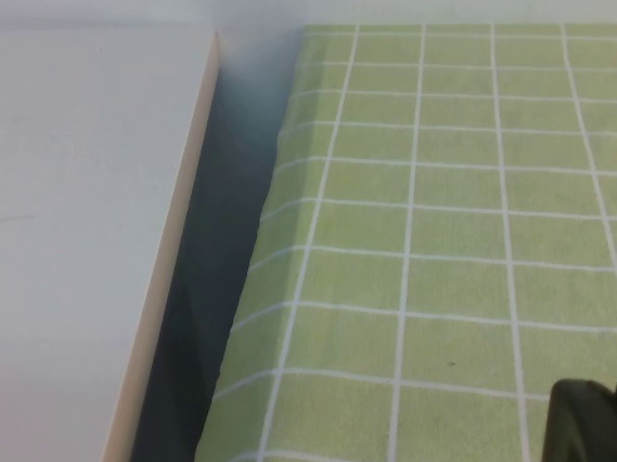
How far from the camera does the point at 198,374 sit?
2.718ft

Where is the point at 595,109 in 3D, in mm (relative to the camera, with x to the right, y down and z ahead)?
(173, -73, 462)

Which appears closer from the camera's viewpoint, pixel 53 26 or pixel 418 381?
pixel 418 381

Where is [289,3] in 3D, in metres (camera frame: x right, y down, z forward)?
(-0.014, -0.167, 0.557)

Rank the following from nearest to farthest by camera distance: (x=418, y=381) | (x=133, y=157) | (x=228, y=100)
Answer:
(x=418, y=381) → (x=133, y=157) → (x=228, y=100)

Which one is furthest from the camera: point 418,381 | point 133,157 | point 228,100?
point 228,100

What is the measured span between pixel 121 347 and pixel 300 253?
0.10 m

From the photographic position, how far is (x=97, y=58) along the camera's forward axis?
1.790 feet

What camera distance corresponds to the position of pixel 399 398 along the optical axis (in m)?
0.30

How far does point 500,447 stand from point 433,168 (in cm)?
18.1

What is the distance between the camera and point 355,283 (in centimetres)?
34.9

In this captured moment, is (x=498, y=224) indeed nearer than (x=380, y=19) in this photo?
Yes

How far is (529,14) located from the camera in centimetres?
54.9

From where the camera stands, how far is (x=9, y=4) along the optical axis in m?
0.57

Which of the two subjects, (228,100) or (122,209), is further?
(228,100)

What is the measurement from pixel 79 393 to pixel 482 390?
163 millimetres

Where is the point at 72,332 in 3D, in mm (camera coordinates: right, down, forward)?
(-105, 45, 337)

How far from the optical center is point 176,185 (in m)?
0.42

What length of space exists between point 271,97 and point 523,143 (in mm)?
236

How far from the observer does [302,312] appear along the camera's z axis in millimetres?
336

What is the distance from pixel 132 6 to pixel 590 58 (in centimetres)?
32.8

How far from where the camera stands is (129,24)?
22.80 inches

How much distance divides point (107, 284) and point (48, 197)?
0.09 metres
